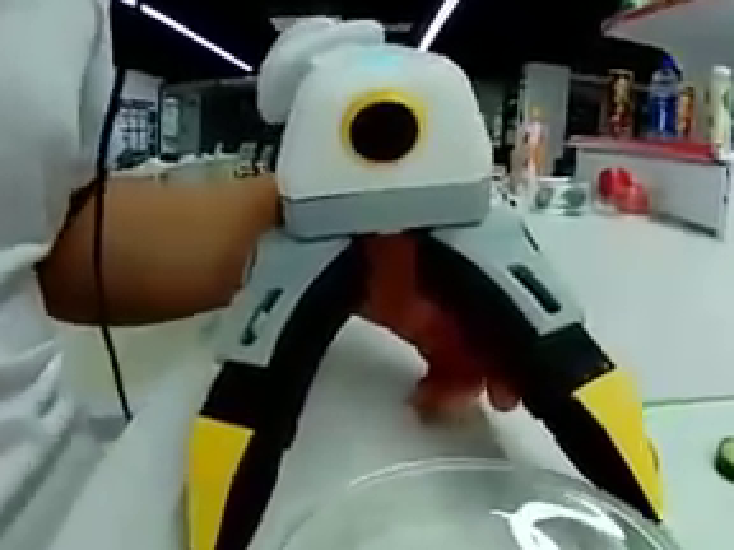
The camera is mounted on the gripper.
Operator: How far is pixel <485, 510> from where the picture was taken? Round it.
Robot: 15 centimeters
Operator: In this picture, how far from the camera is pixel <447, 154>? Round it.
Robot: 17 centimeters
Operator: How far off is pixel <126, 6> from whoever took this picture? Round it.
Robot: 449 centimeters
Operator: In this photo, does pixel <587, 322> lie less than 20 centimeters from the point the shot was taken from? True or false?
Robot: false
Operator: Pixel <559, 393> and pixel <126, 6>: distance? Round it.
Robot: 573 centimeters
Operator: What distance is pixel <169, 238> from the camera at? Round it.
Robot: 30 centimeters
